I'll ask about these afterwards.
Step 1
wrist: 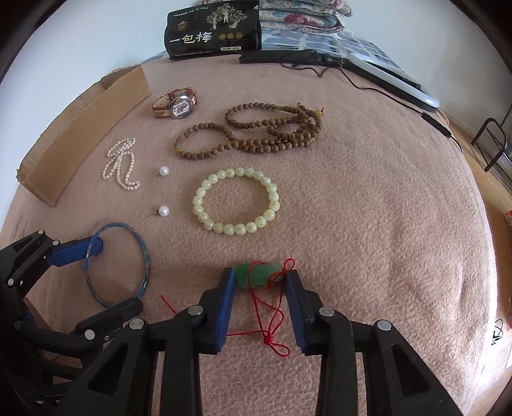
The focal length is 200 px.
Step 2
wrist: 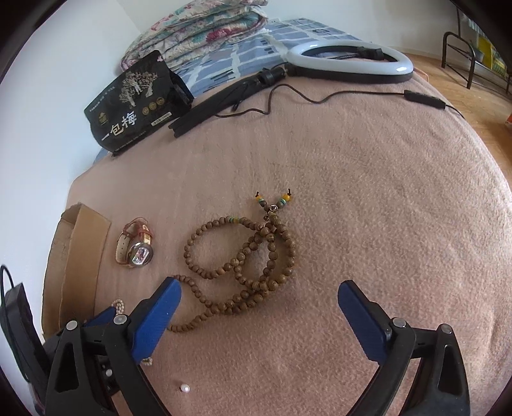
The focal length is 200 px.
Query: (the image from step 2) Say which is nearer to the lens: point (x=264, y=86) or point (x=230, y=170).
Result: point (x=230, y=170)
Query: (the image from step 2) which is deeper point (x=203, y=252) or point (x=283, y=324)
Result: point (x=203, y=252)
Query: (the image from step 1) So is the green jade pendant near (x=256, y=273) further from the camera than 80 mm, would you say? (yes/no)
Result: Yes.
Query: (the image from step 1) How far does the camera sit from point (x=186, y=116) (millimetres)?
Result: 205
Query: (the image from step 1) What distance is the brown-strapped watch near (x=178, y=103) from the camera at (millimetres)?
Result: 194
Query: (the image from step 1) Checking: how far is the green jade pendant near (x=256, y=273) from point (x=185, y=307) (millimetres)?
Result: 52
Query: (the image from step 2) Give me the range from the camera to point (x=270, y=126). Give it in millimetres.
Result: 221
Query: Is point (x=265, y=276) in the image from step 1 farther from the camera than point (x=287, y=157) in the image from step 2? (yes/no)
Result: No.
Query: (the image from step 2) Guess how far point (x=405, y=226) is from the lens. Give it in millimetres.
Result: 123
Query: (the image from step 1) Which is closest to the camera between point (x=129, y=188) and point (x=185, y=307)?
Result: point (x=185, y=307)
